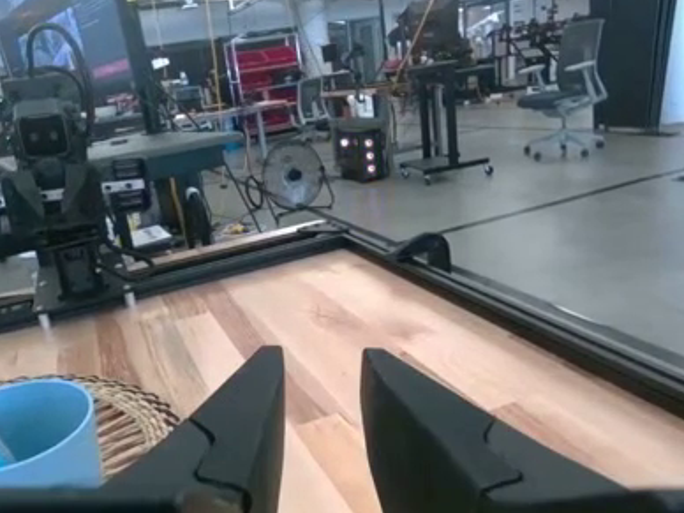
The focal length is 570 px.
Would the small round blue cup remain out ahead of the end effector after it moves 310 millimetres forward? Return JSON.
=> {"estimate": false}
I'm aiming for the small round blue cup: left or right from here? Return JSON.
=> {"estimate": "left"}
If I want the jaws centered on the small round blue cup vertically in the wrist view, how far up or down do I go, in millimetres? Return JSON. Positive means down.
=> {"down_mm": 128}
